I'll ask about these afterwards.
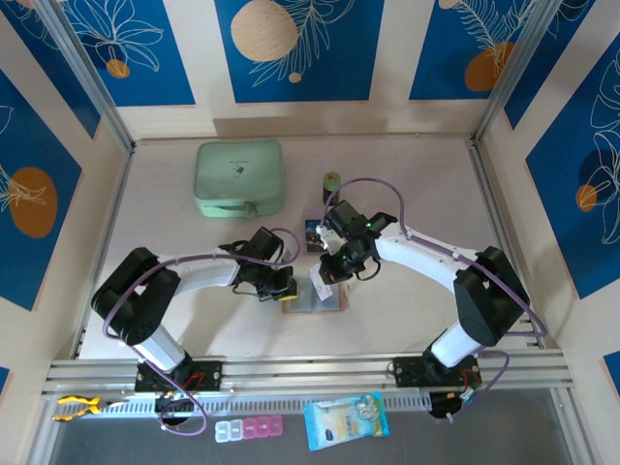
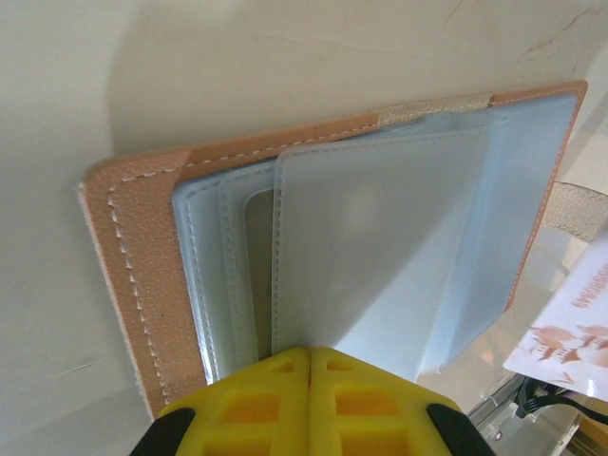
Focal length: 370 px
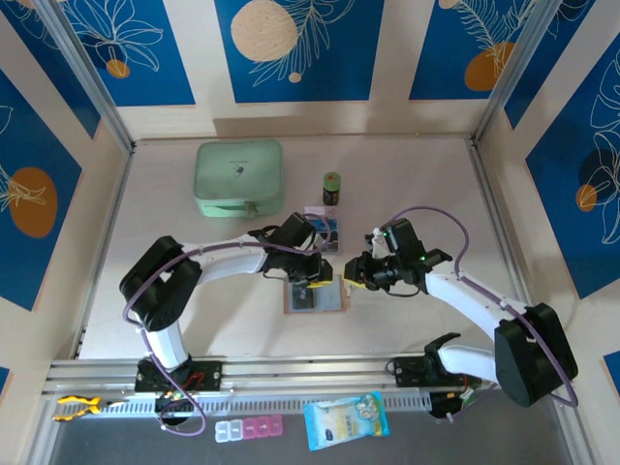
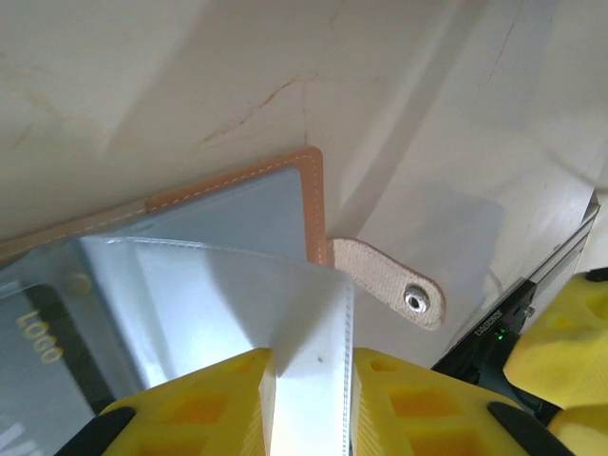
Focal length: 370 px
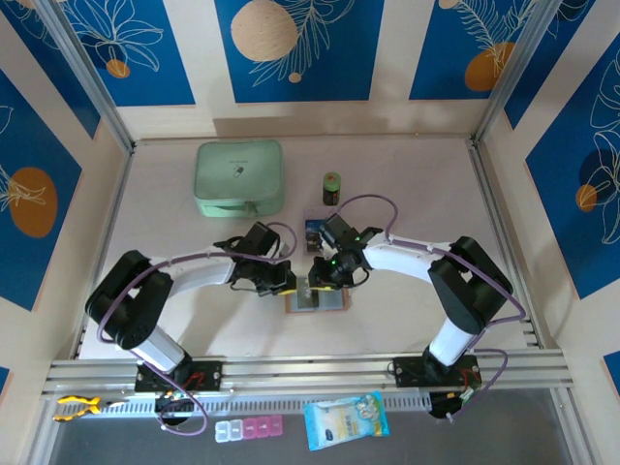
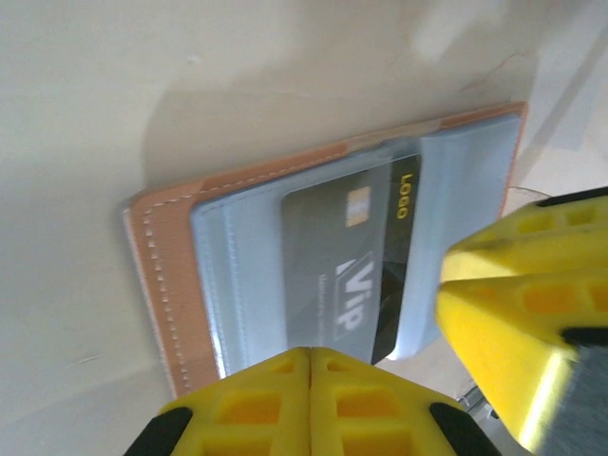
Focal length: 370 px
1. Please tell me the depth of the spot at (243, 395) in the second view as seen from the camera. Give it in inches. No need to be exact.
3in
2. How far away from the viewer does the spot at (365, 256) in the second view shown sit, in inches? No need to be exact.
4in
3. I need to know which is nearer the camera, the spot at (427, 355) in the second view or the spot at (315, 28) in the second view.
the spot at (315, 28) in the second view
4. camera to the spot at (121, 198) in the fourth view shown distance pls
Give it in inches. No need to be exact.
4in
